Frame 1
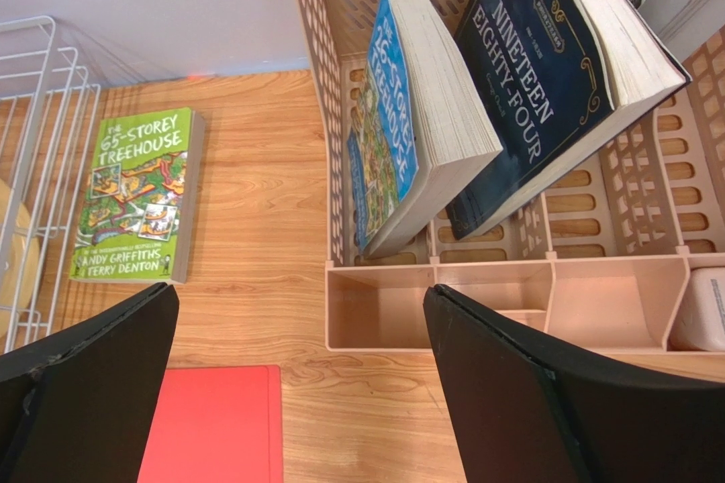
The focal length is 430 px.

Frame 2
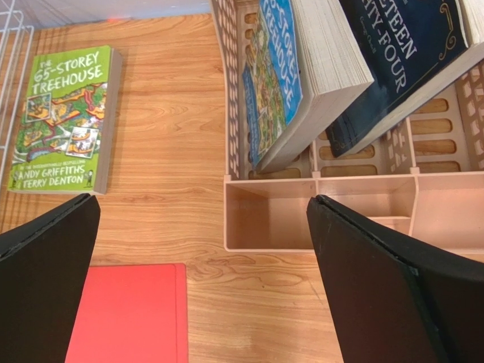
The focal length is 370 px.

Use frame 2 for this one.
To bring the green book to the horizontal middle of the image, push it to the right.
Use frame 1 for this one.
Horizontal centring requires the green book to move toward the right.
